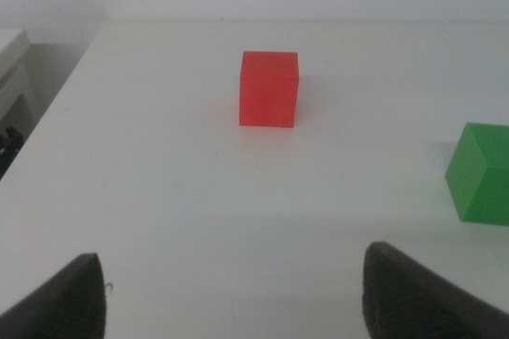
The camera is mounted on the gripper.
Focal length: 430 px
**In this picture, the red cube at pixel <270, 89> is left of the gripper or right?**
Right

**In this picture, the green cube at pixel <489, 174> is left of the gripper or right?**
Right

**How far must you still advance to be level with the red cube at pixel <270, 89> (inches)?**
10.6 inches

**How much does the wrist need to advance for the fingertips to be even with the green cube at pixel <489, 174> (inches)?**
6.1 inches

